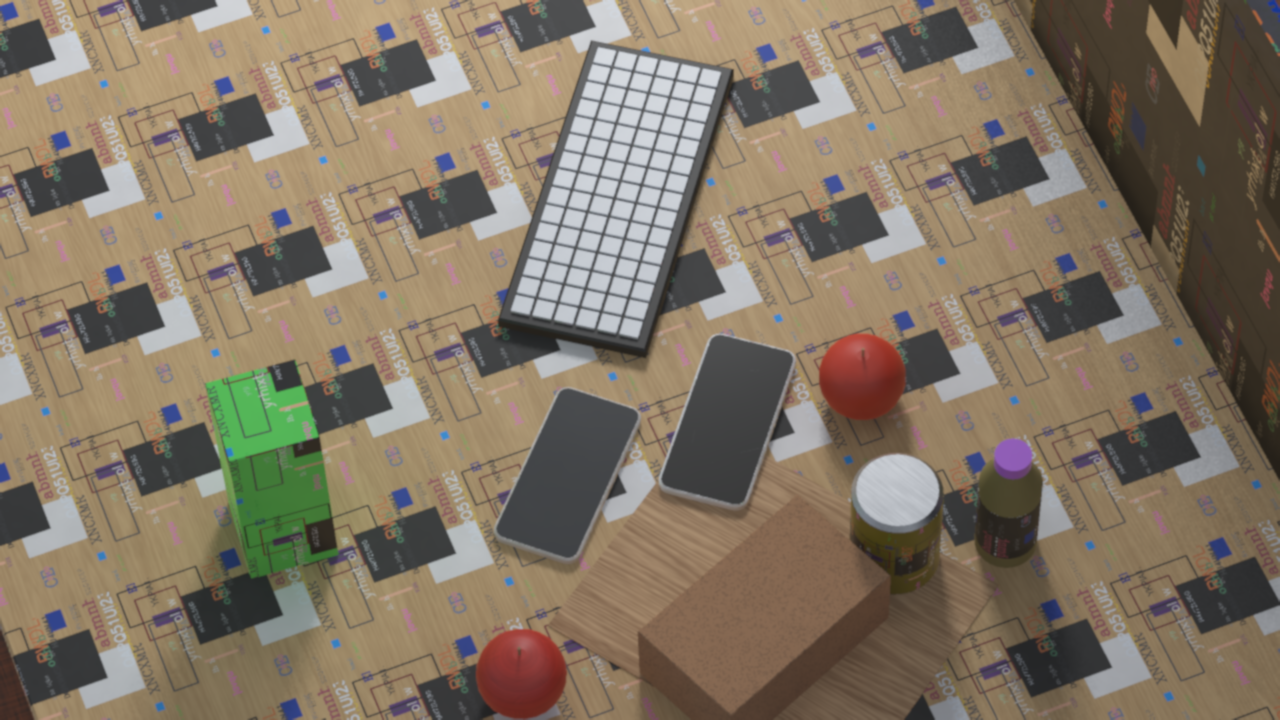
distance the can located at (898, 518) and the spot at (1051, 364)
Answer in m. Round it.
0.3
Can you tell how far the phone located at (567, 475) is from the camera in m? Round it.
3.8
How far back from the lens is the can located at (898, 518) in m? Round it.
3.6
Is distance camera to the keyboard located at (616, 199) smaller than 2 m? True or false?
False.
